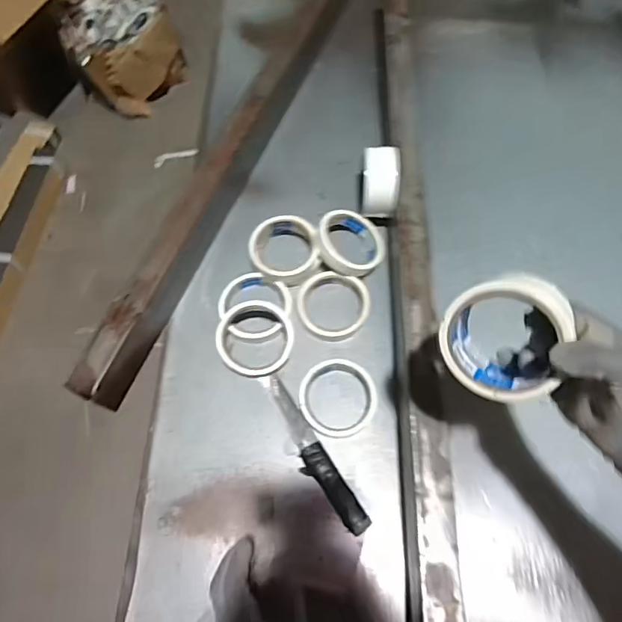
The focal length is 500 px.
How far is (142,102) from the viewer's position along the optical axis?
1603mm

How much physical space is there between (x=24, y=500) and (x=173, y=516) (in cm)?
87.8

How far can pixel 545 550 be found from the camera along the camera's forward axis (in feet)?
1.750

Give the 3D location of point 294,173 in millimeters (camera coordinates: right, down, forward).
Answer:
(-24, -199, 721)

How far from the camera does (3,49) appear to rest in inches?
57.43

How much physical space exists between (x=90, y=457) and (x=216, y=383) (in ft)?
2.854

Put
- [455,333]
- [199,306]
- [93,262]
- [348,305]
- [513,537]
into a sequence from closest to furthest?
[455,333]
[513,537]
[199,306]
[348,305]
[93,262]

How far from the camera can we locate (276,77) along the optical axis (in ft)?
2.309

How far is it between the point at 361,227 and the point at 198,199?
0.218 m

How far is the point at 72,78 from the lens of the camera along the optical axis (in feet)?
5.408

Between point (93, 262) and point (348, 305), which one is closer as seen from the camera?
point (348, 305)

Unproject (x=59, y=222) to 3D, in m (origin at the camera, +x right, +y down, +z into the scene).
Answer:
(-0.748, -0.263, 1.477)

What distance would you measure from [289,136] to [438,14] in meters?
0.384

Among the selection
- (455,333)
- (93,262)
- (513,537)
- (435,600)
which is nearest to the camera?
(455,333)

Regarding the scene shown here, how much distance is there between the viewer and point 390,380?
1.981ft

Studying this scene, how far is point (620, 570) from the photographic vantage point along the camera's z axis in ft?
1.707

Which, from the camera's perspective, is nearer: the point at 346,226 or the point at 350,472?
the point at 350,472

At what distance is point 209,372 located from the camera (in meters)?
0.601

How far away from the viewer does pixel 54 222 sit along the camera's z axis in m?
1.474

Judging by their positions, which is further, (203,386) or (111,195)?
(111,195)

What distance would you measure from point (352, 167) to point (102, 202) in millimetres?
1095

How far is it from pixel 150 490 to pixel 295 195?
1.408 ft

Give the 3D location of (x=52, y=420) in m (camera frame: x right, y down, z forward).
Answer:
(-0.657, 0.278, 1.263)
